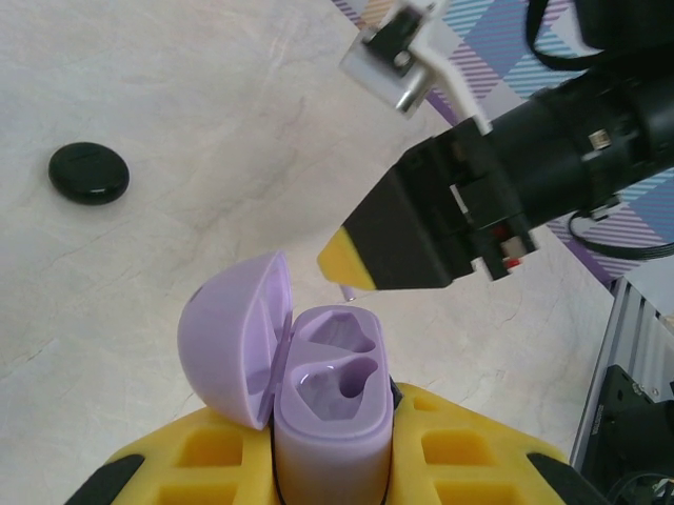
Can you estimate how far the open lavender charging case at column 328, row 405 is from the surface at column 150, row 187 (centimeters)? Roughly 29.4 cm
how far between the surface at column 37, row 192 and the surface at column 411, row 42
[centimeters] Roughly 25.7 cm
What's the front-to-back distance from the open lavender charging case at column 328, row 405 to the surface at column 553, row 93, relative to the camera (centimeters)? Roughly 10.5 cm
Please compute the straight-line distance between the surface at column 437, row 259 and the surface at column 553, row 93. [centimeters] Roughly 8.8 cm
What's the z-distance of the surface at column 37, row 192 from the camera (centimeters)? Roughly 27.6 cm
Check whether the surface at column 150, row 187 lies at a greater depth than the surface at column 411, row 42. Yes
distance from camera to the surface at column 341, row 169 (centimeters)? Roughly 44.5 cm
